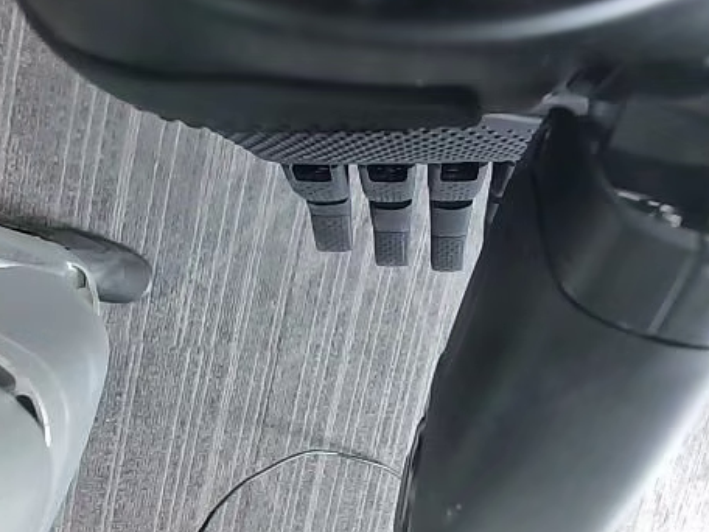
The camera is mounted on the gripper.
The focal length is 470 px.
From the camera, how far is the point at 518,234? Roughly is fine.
61mm.
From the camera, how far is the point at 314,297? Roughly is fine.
659mm.
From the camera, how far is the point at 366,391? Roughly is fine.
719mm.
